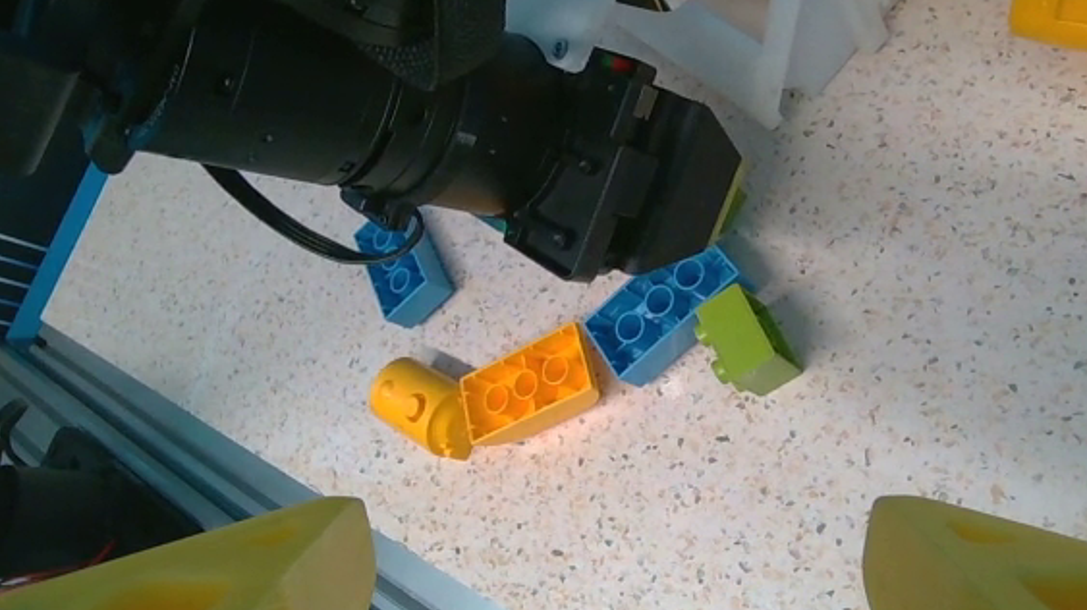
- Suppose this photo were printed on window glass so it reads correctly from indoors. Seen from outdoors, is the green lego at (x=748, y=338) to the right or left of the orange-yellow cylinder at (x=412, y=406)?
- Left
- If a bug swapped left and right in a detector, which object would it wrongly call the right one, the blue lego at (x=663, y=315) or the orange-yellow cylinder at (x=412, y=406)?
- The orange-yellow cylinder
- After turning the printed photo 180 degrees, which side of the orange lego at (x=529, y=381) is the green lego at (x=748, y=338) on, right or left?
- Left
